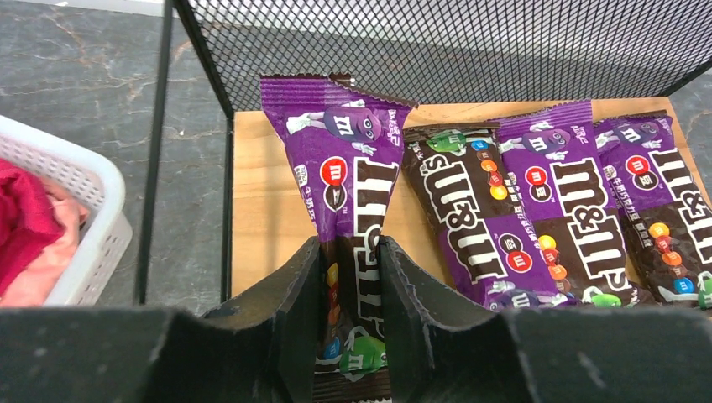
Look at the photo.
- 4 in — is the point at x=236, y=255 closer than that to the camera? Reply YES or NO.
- NO
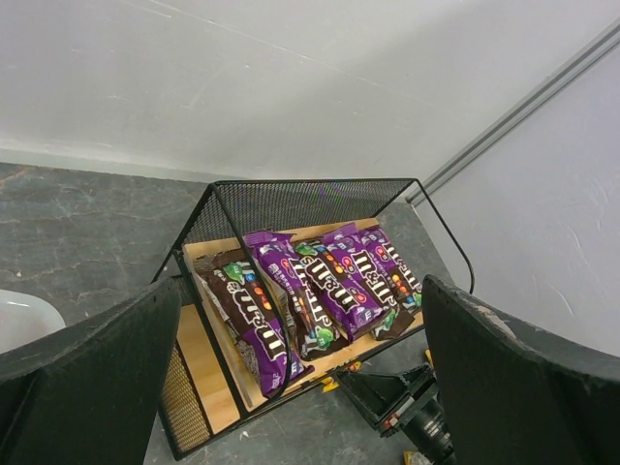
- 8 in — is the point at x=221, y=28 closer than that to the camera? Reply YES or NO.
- NO
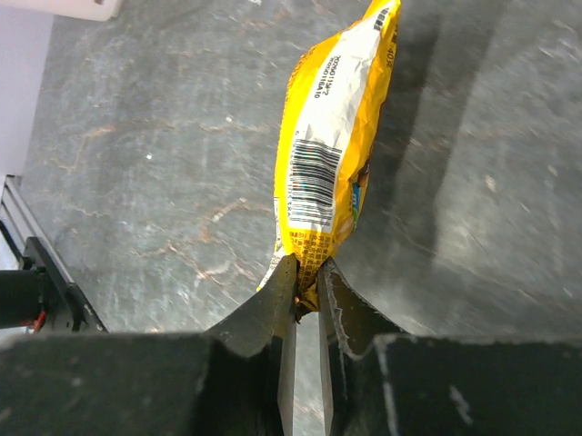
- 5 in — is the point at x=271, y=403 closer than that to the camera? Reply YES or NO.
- YES
